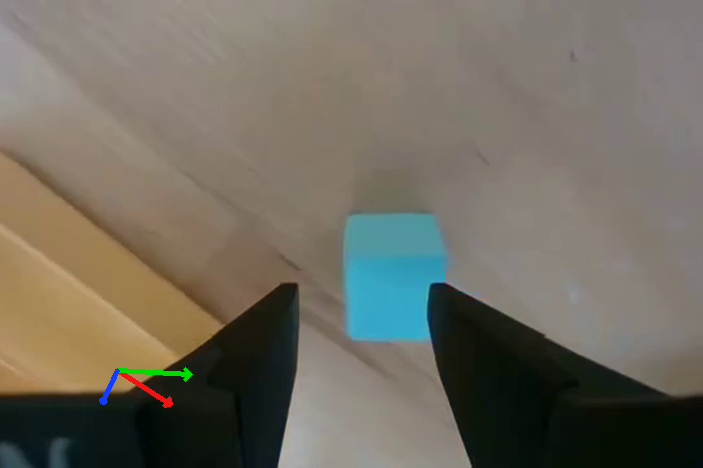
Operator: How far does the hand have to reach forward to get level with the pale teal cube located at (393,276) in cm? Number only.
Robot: 0.8
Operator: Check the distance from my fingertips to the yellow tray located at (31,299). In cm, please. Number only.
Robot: 14.3
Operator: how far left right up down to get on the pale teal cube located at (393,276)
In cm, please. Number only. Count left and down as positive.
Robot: -0.7, -0.3
